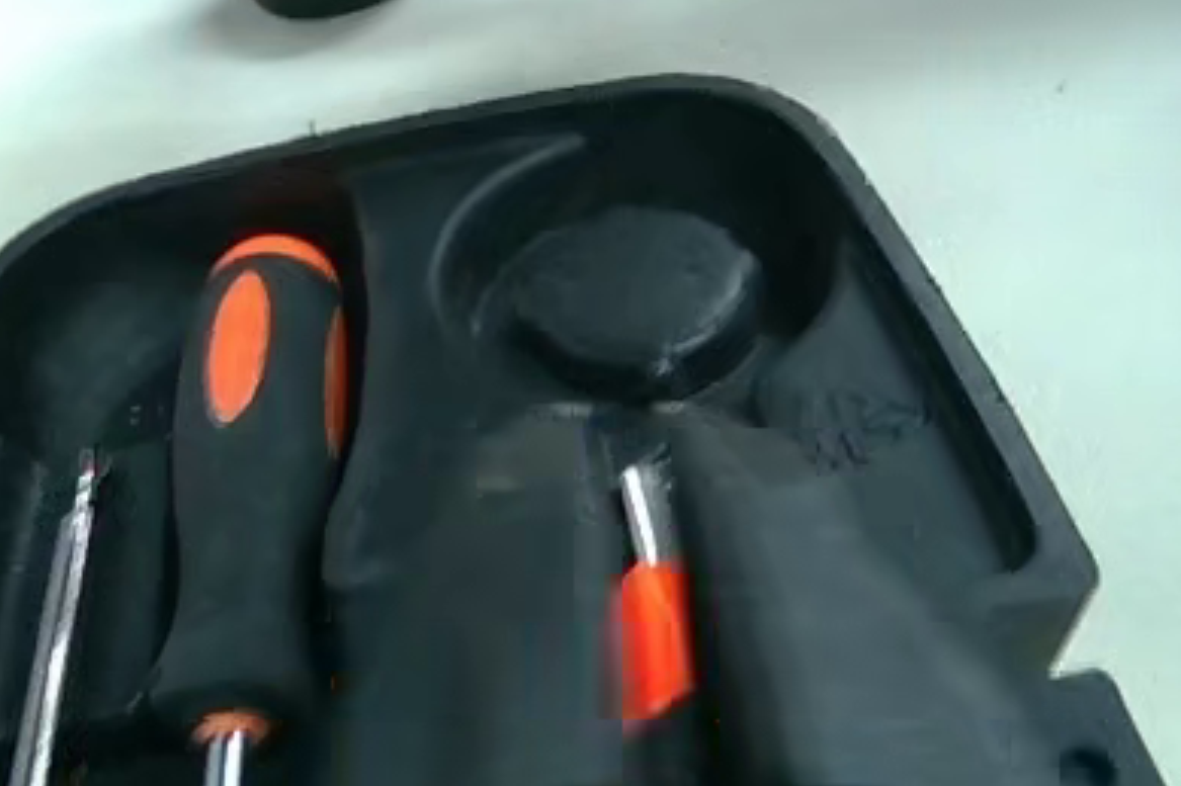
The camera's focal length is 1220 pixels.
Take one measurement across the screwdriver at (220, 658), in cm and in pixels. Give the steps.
Actual span ≈ 1.8 cm
Edge pixels: (163, 654), (314, 667)
Apparent span = √((314 − 163)² + (667 − 654)²) = 152 px
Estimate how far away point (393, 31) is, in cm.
27.1
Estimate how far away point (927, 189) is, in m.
0.20
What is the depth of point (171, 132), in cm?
26.0
